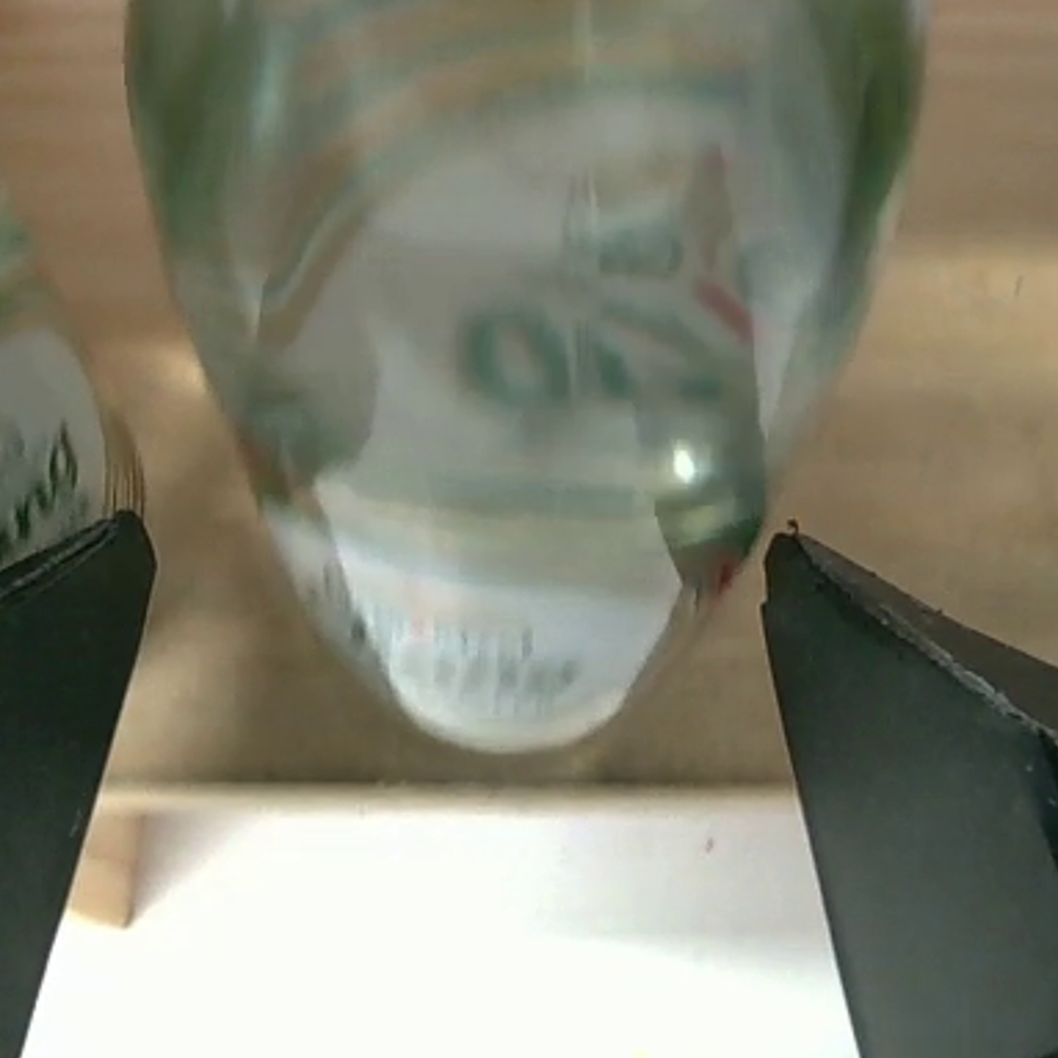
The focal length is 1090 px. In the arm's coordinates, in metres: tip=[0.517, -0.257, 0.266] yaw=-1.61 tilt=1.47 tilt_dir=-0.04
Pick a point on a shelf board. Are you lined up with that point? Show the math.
Shelf board: pixel (998, 390)
Going straight down, the gripper lands at: (453, 889)
Error right in the picture ≈ 0.099 m
Error up in the picture ≈ 0.049 m
Picture right, in the arm's axes = (cos(yaw), sin(yaw)) = (cos(-1.61), sin(-1.61)) = (-0.039, -0.999)
Picture up, in the arm's axes = (-sin(yaw), cos(yaw)) = (0.999, -0.039)
Move = error right × picture right + error up × picture up = 0.099 × (-0.039, -0.999) + 0.049 × (0.999, -0.039) = (0.045, -0.101) m
New position = tip + move = (0.517, -0.257) + (0.045, -0.101) = (0.562, -0.358) m
Length of the move = √(0.045² + (-0.101)²) = 0.111 m
Lined up (within 0.02 m)? 0.111 ≥ 0.02, so no
